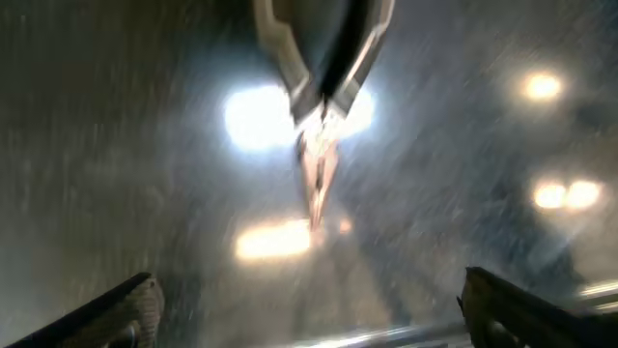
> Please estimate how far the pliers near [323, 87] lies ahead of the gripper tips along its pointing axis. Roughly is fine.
roughly 4 in
